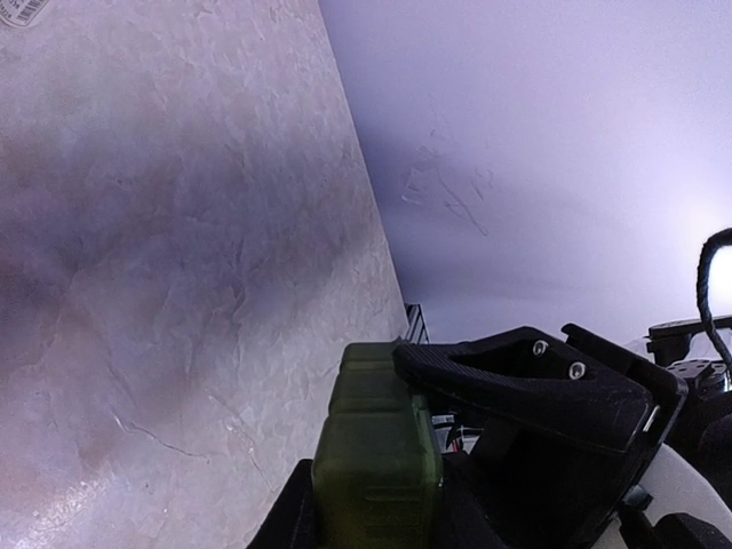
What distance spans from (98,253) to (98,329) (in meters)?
0.036

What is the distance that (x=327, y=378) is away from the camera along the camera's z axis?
0.365 m

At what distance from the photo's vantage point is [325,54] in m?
0.502

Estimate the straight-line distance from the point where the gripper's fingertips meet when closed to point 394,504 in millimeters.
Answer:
29

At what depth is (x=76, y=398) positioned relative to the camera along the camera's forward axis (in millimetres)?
138

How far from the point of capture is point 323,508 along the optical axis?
6.9 centimetres

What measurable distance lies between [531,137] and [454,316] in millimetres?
345

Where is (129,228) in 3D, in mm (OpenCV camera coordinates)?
(-123, -24, 184)

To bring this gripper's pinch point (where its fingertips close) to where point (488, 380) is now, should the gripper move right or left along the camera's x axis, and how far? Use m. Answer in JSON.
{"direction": "right", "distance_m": 0.031}

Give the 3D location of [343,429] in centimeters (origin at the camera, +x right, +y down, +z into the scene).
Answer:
(-0.5, 3.1, 7.8)

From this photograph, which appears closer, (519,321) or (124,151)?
(124,151)

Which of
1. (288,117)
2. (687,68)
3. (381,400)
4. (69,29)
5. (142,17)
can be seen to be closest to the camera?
(381,400)

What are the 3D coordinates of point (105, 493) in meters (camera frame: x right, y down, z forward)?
(-0.118, 0.098, 0.137)

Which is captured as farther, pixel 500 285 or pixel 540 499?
pixel 500 285

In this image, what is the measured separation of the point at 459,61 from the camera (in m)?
0.559

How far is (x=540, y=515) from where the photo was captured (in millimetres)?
125

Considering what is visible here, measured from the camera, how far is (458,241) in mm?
677

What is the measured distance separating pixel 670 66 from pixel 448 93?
385 mm

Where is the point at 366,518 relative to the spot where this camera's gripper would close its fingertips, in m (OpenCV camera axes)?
(-0.001, -0.004, -0.026)

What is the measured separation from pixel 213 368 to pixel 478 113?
1.782 ft

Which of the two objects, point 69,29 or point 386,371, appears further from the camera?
point 69,29

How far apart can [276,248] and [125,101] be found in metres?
0.169

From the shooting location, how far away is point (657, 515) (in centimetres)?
9.7

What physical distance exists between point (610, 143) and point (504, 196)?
0.662 feet

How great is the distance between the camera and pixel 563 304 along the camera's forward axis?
675mm

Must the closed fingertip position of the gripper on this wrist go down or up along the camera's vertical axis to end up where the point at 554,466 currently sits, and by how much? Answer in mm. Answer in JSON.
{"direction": "down", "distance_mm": 21}

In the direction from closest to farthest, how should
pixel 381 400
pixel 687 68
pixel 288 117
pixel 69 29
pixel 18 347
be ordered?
pixel 381 400 → pixel 18 347 → pixel 69 29 → pixel 288 117 → pixel 687 68
